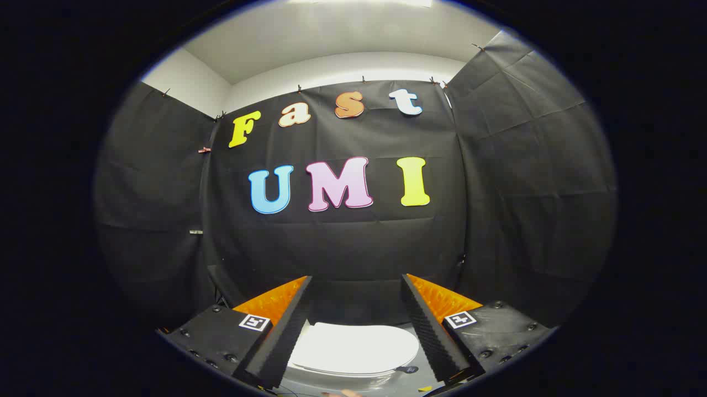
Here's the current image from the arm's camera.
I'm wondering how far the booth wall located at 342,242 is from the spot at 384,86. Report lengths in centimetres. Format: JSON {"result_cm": 129.1}
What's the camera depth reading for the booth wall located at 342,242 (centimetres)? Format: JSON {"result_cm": 95.6}
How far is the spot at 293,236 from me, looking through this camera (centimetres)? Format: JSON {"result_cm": 98.5}
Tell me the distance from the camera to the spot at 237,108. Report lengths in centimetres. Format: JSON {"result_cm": 119.3}
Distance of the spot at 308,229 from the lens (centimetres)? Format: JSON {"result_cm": 98.1}
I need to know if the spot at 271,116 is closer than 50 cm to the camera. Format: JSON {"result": false}
